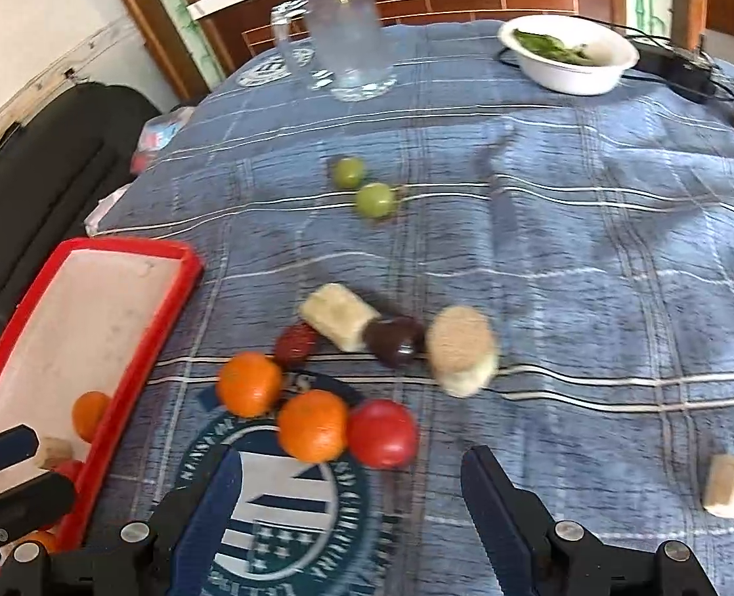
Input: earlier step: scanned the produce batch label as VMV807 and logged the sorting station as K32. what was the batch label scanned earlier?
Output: the batch label was VMV807.
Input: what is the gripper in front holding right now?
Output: nothing, its jaws are open and empty
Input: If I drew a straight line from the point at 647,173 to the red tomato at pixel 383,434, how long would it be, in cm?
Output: 28.8 cm
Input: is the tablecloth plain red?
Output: no, it's blue with pale stripes.
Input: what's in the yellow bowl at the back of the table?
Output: the bowl is white, with green leaves in it
